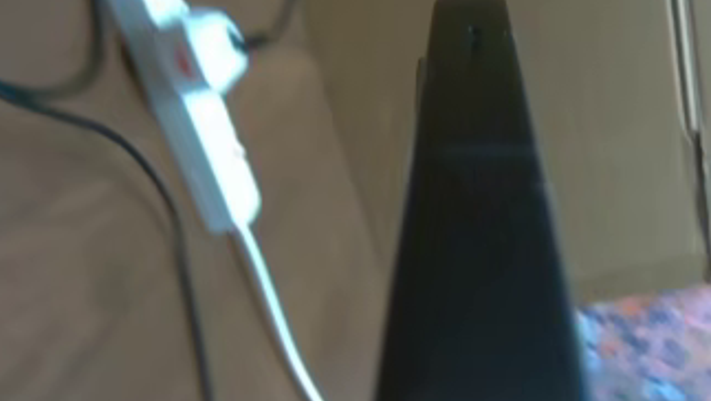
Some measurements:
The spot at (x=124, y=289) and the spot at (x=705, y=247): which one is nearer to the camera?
spot at (x=124, y=289)
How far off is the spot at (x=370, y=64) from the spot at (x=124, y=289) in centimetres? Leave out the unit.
53.4
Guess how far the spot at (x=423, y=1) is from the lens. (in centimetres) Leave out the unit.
85.8
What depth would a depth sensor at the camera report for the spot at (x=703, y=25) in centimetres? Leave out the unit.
80.4
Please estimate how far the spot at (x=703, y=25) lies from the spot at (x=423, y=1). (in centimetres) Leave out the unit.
33.5
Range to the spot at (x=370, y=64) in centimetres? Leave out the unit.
90.2
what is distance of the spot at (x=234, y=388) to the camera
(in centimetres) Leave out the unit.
53.4
